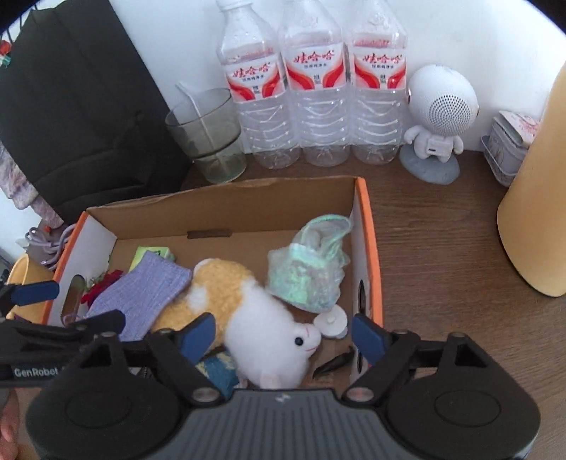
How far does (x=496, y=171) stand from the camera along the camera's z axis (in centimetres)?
25.3

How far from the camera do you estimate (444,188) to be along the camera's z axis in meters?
0.27

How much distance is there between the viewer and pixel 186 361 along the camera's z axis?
7.0 cm

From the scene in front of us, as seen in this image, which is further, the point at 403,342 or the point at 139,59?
the point at 139,59

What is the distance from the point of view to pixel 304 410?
5.1cm

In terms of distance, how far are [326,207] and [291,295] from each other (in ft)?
0.32

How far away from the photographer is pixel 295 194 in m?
0.23

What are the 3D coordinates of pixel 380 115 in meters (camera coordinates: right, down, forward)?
(0.102, -0.149, 0.239)

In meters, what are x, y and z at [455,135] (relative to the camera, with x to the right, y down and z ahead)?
(0.193, -0.135, 0.228)

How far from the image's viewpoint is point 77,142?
0.694 ft

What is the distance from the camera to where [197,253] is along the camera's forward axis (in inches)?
10.95

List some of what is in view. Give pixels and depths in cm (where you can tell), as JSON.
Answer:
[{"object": "box floor", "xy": [236, 249], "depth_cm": 27.2}, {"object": "yellow jug", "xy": [538, 212]}, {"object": "small white bottle", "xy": [331, 322], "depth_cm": 20.3}, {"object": "green mesh bag", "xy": [308, 276]}, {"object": "yellow-white plush toy", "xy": [248, 311], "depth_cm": 18.1}, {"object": "glass", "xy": [209, 138]}]

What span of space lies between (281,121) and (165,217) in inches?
6.54

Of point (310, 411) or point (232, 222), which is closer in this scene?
point (310, 411)

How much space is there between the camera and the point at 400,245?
241mm

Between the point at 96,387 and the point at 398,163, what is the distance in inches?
13.73

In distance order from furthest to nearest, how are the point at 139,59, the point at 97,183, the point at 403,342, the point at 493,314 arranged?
the point at 97,183 → the point at 139,59 → the point at 493,314 → the point at 403,342

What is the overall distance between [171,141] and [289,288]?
0.903 ft
